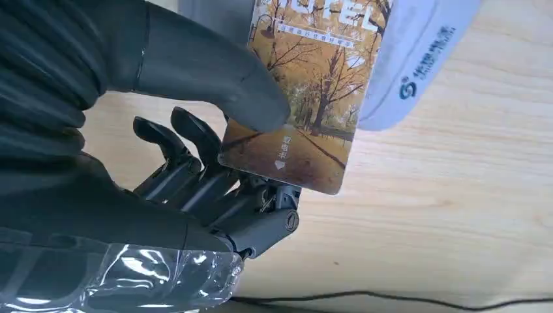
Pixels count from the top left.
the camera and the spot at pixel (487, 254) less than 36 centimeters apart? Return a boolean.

True

